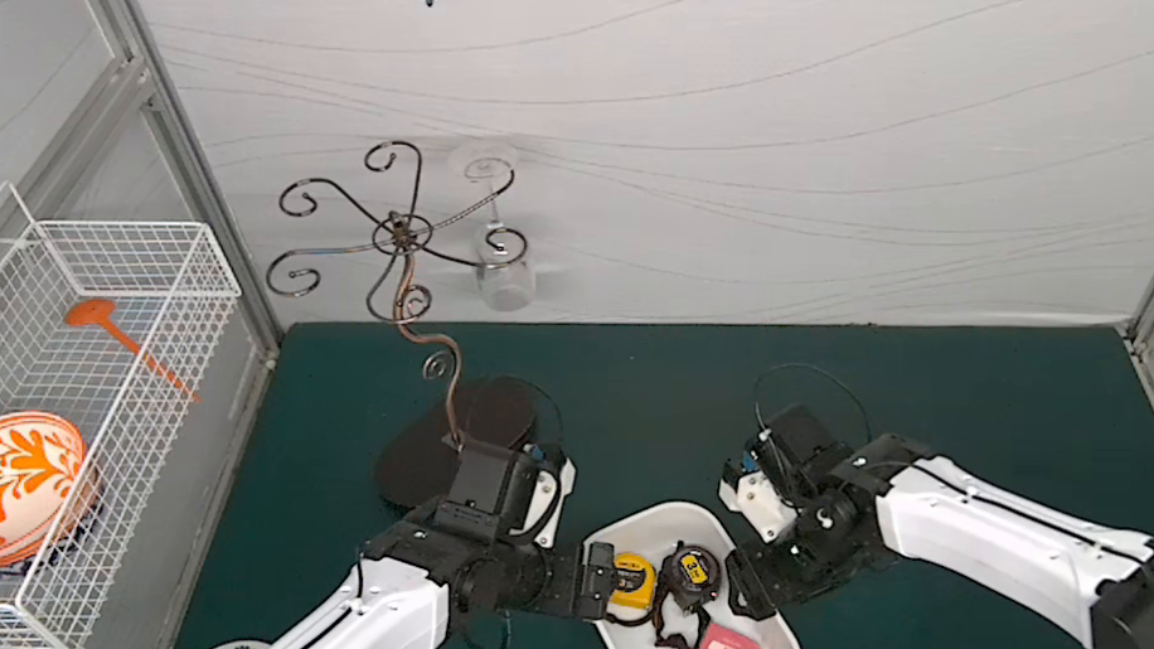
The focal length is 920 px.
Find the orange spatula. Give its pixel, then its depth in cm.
(97, 314), 79.5 cm
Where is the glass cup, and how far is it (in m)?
(505, 280), 1.027 m
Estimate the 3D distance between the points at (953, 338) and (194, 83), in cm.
97.3
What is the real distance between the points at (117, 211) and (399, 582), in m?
0.611
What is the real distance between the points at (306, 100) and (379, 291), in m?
0.320
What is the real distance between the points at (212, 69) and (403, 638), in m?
0.712
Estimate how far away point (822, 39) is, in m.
0.963
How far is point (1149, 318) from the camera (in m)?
1.235
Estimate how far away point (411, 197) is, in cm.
90.3
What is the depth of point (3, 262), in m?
0.728
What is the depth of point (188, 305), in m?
0.733
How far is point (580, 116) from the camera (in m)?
1.027
